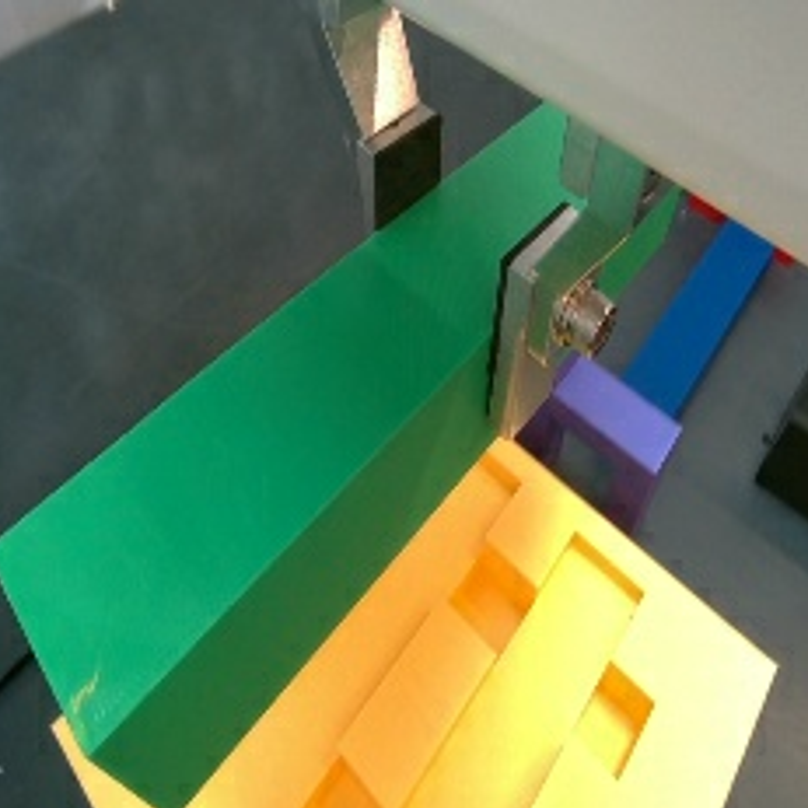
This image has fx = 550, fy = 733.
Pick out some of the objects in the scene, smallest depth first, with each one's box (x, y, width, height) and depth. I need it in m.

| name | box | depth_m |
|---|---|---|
| black box | [360, 105, 81, 126] | 0.129 |
| purple block | [542, 357, 140, 175] | 0.288 |
| blue rectangular block | [623, 224, 150, 192] | 0.372 |
| red block | [689, 192, 39, 32] | 0.487 |

